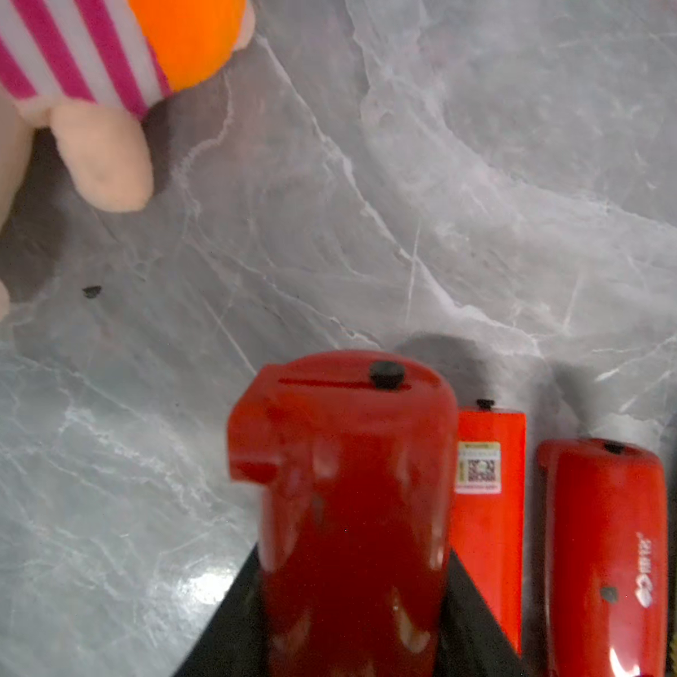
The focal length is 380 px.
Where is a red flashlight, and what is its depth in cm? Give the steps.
Pixel: (349, 469)
Endpoints: (261, 513), (451, 513)
Size in the image = 451 - 261 = 190 px
True size ≈ 3.2 cm
Depth = focal length · true size / size in the image = 380 · 3.2 / 190 = 6.4 cm
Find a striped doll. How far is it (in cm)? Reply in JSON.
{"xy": [67, 59], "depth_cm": 9.5}
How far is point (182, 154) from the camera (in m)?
0.14
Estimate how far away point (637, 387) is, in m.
0.16
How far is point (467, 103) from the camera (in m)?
0.15
